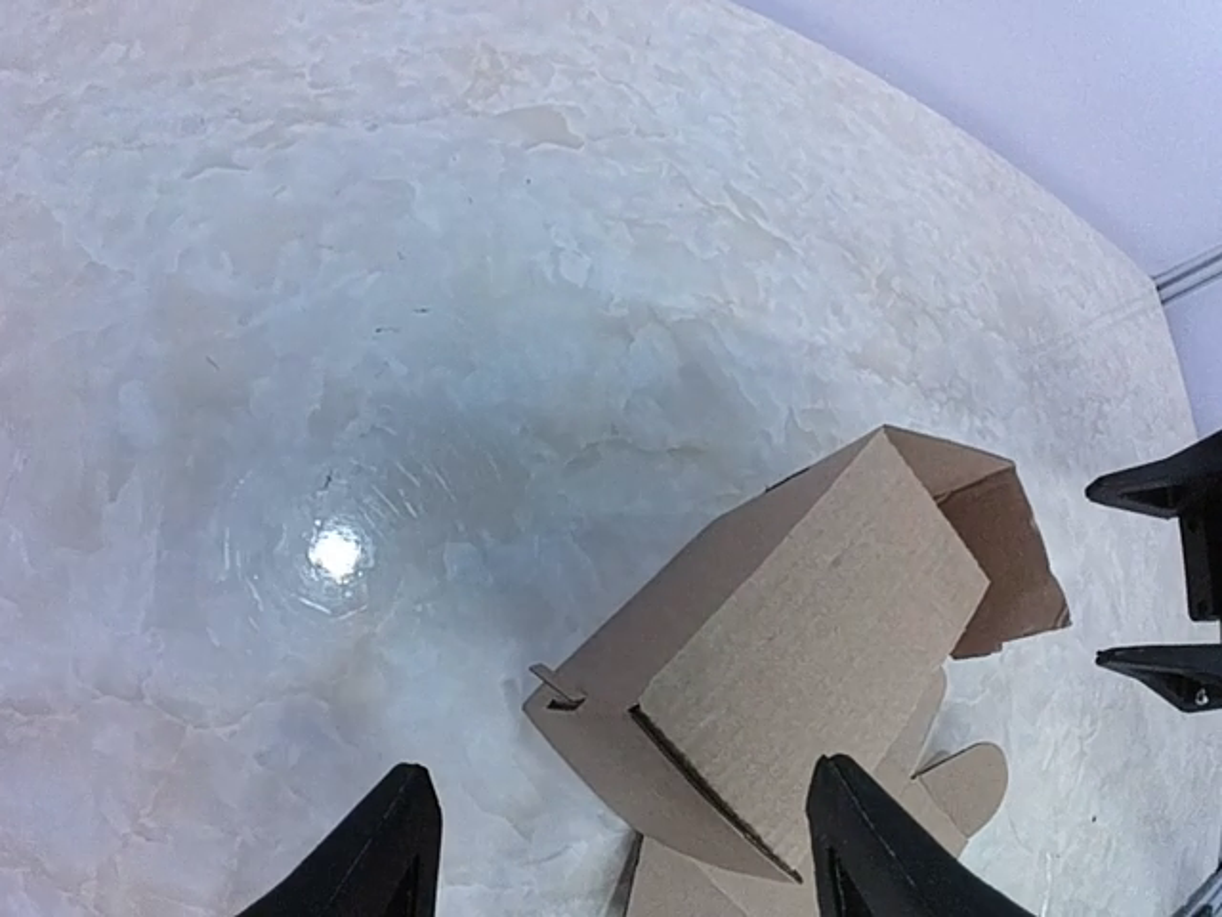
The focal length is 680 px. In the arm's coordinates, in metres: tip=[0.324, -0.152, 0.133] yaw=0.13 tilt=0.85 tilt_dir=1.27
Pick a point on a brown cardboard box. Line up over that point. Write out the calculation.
Brown cardboard box: at (791, 640)
Spot straight below the gripper: (452, 723)
Gap right in the picture: about 0.057 m
Gap up in the picture: about 0.024 m
Picture right, in the arm's axes = (cos(yaw), sin(yaw)) = (cos(0.13), sin(0.13)) = (0.992, 0.130)
Picture up, in the arm's axes = (-sin(yaw), cos(yaw)) = (-0.130, 0.992)
Move = gap right * picture right + gap up * picture up = 0.057 * (0.992, 0.130) + 0.024 * (-0.130, 0.992) = (0.053, 0.031) m
New position = tip + move = (0.324, -0.152) + (0.053, 0.031) = (0.377, -0.121) m
Distance to move = sqrt(0.053^2 + 0.031^2) = 0.061 m
Lined up already (within 0.02 m)? 0.061 >= 0.02, so no
